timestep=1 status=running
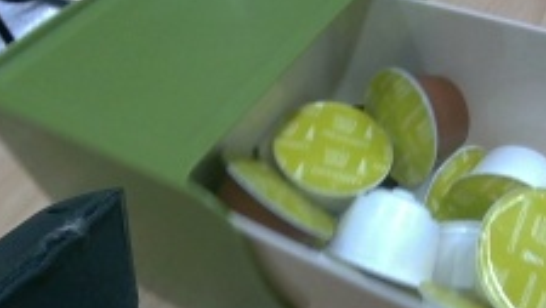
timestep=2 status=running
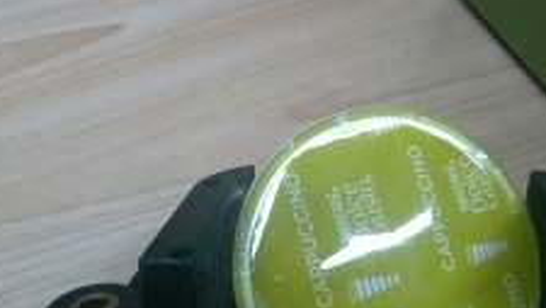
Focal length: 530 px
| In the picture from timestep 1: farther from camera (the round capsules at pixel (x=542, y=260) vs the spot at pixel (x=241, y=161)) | spot at pixel (x=241, y=161) |
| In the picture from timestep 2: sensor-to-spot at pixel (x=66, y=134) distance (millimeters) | 150 |
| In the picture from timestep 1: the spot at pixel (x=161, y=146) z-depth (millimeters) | 176 |
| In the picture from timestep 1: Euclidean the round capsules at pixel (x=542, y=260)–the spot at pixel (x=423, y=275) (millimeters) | 45 |
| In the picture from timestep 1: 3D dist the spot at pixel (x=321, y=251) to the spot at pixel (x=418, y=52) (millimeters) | 105 |
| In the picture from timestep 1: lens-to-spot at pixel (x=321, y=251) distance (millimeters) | 204 |
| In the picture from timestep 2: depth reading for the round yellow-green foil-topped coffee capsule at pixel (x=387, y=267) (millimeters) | 84 |
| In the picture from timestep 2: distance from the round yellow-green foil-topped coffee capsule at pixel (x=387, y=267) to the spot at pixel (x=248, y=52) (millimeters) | 97 |
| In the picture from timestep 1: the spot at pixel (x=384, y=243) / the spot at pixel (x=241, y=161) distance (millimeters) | 67 |
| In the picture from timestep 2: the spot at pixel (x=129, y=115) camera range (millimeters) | 152 |
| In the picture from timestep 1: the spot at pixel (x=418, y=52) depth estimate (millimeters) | 241 |
